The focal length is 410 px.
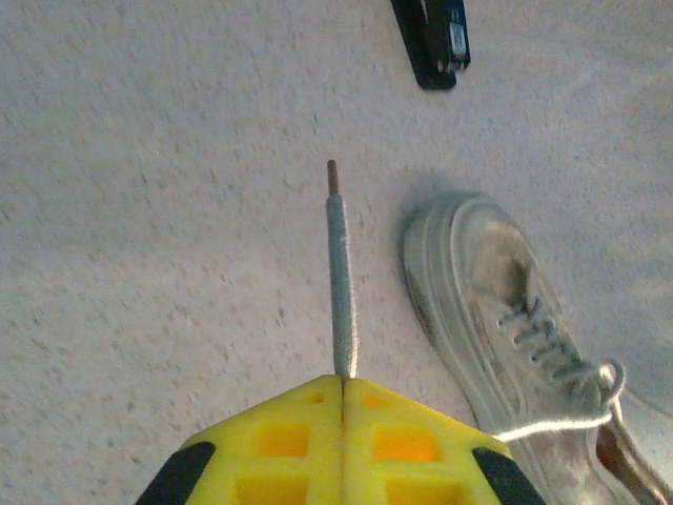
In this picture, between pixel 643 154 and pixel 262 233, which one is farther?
pixel 643 154

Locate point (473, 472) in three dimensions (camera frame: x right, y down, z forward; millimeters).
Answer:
(19, 31, 57)

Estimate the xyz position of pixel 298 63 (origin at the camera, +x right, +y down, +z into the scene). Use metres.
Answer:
(-0.028, -0.138, 0.299)

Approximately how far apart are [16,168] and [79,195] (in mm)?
32

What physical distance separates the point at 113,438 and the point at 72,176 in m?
0.142

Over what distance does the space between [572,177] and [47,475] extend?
453 millimetres

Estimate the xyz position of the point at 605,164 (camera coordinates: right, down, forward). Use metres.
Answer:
(0.277, -0.090, 0.417)

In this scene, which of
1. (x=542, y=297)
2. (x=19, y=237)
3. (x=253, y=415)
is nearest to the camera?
(x=253, y=415)

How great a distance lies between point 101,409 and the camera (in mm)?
207

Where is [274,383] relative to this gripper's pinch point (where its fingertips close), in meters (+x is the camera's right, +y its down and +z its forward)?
(-0.038, 0.044, 0.150)

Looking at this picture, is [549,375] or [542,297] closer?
[549,375]

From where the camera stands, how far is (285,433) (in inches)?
2.83

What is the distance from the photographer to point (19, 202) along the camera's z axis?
21.3 centimetres

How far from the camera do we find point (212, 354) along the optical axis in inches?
9.20

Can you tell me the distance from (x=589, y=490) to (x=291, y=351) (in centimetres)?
19.5

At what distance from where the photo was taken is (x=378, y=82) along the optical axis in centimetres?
32.4

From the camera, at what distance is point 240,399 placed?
23.4 cm

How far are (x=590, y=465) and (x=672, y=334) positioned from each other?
241 mm

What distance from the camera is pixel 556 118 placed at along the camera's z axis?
15.87 inches

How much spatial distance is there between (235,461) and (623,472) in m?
0.287

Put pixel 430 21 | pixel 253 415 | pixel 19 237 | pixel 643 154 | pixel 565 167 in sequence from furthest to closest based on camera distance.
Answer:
pixel 643 154
pixel 565 167
pixel 430 21
pixel 19 237
pixel 253 415

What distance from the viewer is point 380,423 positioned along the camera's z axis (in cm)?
7.1

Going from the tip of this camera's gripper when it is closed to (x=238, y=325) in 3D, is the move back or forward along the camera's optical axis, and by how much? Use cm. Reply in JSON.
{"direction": "forward", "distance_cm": 15.0}

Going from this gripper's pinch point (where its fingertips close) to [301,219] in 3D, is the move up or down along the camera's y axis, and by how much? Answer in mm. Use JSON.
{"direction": "up", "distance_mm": 56}

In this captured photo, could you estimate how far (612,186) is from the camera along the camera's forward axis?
0.414m

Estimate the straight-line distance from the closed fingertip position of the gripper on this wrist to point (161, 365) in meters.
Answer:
0.164

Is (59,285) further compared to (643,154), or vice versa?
(643,154)
